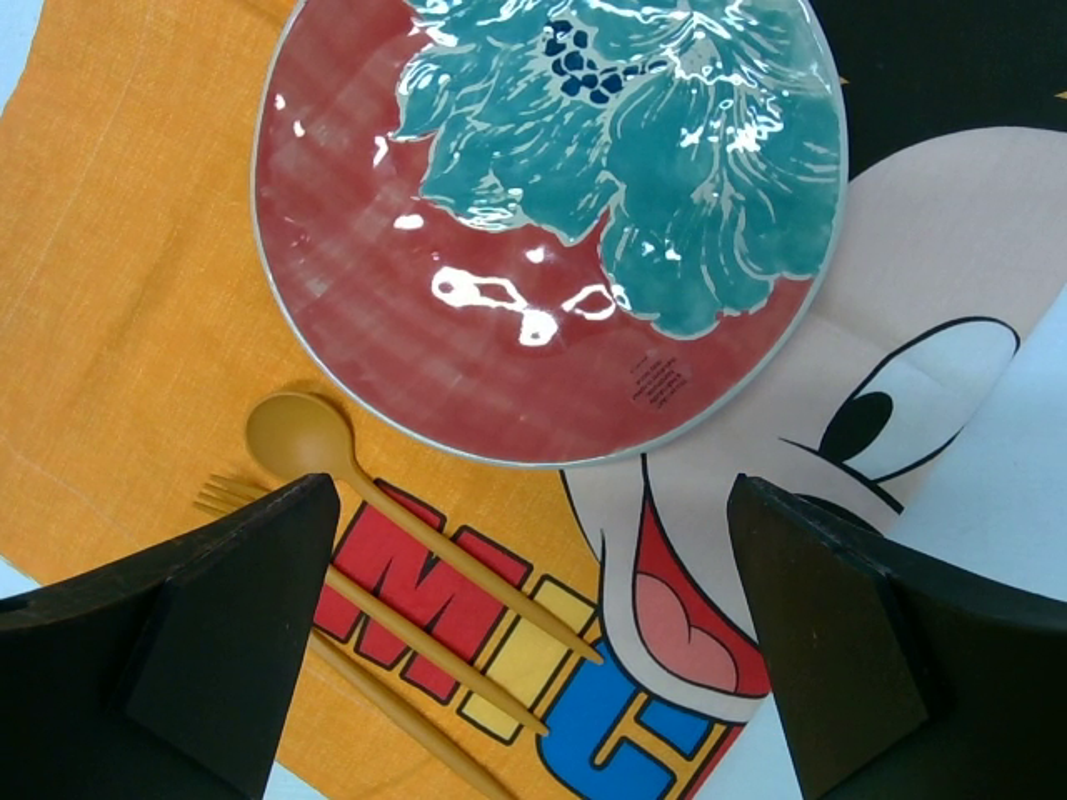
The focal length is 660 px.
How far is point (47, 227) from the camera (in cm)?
29.1
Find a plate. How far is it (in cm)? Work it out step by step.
Pixel: (551, 217)
Endpoints: (257, 233), (836, 233)
Span in the image = 836 - 257 = 579 px
True span: about 21.0 cm
Depth = focal length * true span / span in the image = 660 * 21.0 / 579 = 23.9 cm
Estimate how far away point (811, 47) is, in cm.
22.0
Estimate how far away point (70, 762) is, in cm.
7.0
